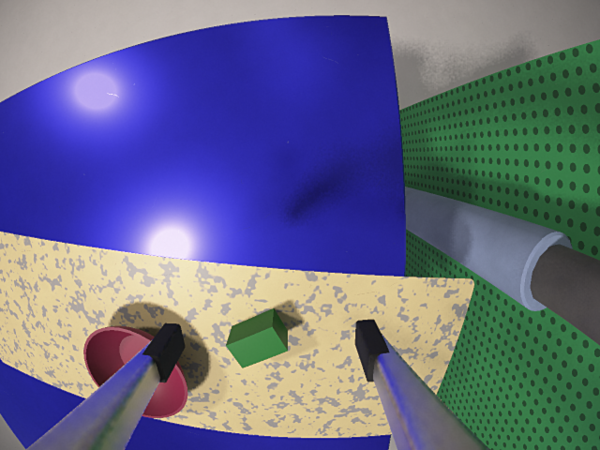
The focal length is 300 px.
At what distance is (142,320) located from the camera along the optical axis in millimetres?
255

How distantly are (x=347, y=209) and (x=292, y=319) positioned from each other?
0.349 feet

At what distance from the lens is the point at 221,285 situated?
0.25m

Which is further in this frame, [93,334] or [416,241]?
[416,241]

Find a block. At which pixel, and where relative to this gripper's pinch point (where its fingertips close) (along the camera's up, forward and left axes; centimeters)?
(258,338), offset (-3.9, 9.6, 1.8)

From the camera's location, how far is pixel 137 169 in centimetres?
22.7

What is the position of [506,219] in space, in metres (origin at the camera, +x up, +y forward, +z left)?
(0.006, 0.308, -0.249)

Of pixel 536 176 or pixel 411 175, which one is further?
pixel 411 175

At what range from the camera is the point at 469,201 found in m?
0.53

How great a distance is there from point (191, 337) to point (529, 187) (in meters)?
0.47

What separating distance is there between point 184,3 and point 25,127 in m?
1.07

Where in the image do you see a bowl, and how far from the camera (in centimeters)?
[118, 352], 25.8 centimeters

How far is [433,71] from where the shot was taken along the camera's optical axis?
40.08 inches

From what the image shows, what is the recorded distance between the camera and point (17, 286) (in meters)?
0.24

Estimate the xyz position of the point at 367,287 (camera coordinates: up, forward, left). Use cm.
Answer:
(-5.4, 25.5, -5.9)

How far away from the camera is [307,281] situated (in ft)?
0.83

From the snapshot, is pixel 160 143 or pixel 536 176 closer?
pixel 160 143

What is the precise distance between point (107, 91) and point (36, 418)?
52.3 cm

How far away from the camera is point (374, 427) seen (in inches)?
11.64
